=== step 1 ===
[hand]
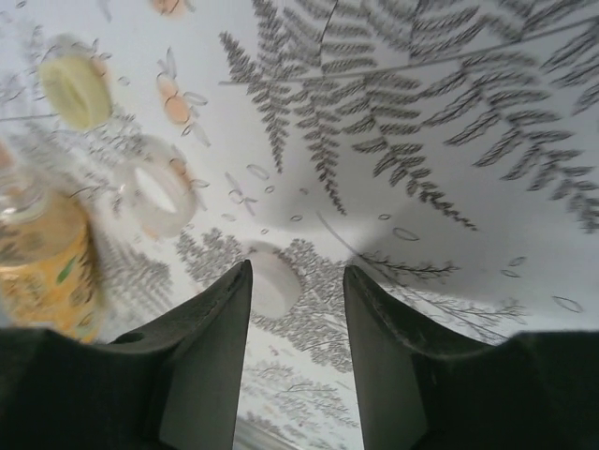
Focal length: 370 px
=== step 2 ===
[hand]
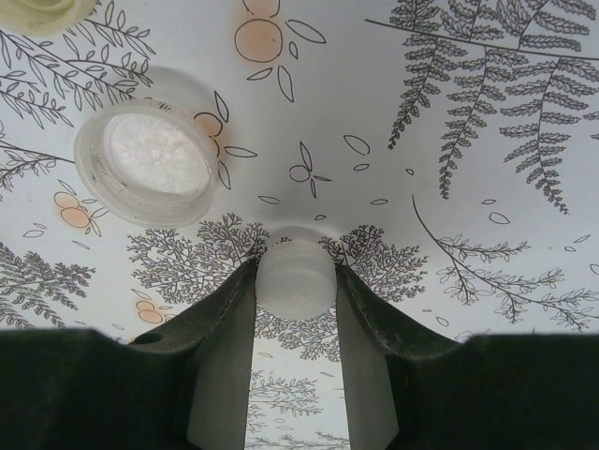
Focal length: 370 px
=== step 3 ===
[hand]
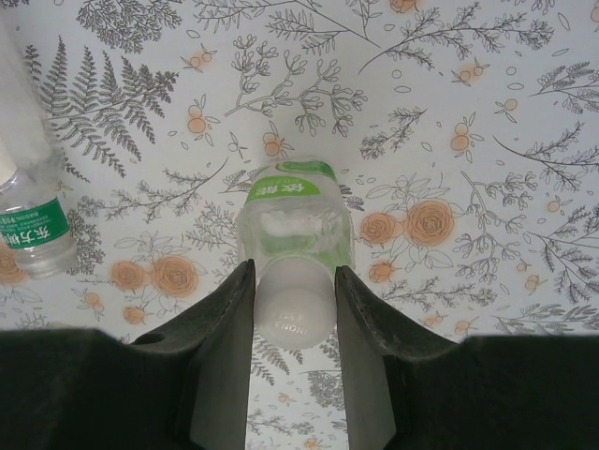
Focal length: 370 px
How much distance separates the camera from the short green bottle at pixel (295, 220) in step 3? 16.3 cm
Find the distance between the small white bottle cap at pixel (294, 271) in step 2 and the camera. 13.5 cm
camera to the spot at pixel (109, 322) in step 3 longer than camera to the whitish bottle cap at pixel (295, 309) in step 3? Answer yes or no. yes
